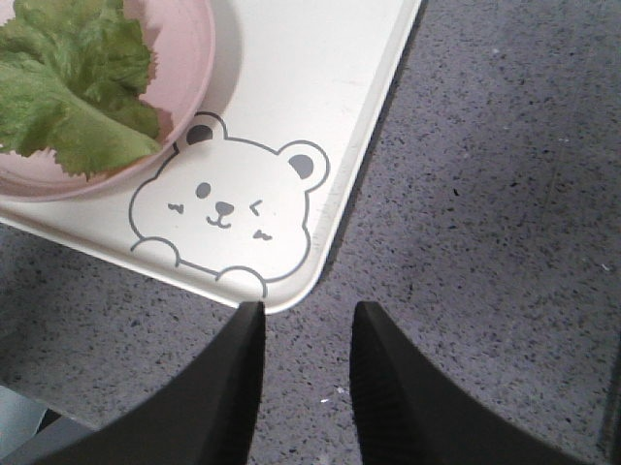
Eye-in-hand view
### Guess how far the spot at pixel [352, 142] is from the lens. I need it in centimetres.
It's about 29.1 centimetres away.

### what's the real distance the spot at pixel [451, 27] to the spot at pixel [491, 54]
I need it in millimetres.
I get 31 millimetres.

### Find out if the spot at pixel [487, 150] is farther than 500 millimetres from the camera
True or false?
False.

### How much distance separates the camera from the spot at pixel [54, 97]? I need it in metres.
I'd say 0.286 metres.

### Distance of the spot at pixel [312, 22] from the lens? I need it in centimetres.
About 32.0 centimetres from the camera.

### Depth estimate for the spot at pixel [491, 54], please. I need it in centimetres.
It's 30.4 centimetres away.

